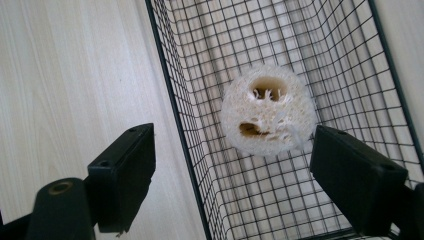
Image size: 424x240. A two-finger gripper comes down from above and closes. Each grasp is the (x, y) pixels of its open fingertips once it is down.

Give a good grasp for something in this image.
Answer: [[233, 67], [291, 163]]

